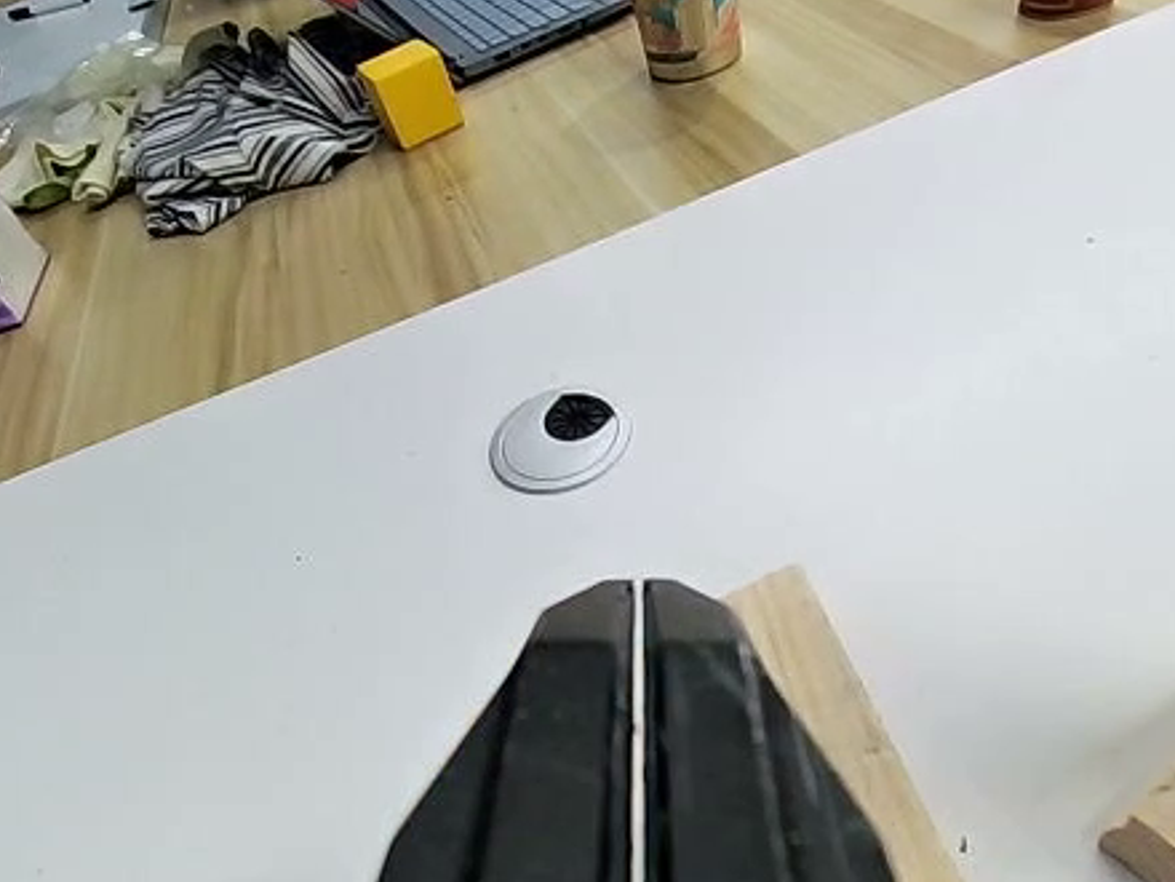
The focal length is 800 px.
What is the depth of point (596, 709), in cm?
6.9
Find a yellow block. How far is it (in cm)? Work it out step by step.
Pixel: (407, 81)
Edges: (377, 110), (448, 78)
Size in the image = sqrt((448 - 377)^2 + (110 - 78)^2) = 78 px
True size: about 5.2 cm
Depth = focal length * true size / size in the image = 800 * 5.2 / 78 = 53.3 cm
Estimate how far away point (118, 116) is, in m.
0.645
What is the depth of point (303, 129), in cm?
55.5
